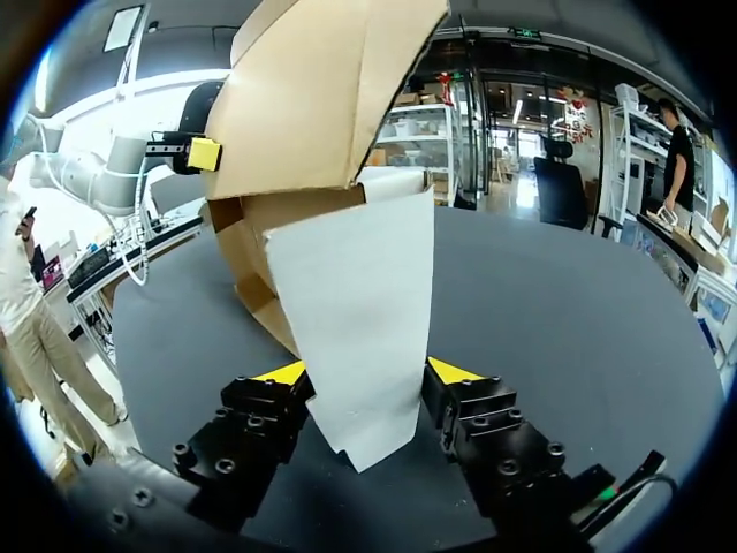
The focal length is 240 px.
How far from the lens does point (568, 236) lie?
381 mm

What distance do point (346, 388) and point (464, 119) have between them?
2.96m

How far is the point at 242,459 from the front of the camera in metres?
0.05

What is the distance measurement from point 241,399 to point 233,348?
6.11 inches

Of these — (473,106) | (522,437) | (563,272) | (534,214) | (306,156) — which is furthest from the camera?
(534,214)

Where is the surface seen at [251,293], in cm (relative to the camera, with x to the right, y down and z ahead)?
(-13.7, 1.9, 25.5)

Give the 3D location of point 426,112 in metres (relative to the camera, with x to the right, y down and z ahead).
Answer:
(0.609, -1.809, 2.175)

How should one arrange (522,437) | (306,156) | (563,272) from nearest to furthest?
1. (522,437)
2. (306,156)
3. (563,272)

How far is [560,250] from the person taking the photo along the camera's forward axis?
0.32 m

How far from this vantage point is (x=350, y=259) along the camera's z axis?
0.204 ft

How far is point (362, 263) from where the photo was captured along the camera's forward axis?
0.211 feet

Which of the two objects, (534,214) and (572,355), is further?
(534,214)

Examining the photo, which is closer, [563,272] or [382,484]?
[382,484]

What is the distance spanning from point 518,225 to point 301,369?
0.51 metres

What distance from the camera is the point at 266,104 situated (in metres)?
0.10

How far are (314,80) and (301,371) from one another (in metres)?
0.12

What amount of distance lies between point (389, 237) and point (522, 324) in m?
0.19

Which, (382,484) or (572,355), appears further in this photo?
(572,355)

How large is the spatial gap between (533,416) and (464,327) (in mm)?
103

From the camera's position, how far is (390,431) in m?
0.10

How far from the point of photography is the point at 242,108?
11.6 cm

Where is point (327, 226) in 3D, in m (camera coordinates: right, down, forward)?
(-0.010, -0.012, 0.057)

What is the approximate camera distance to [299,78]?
0.08m
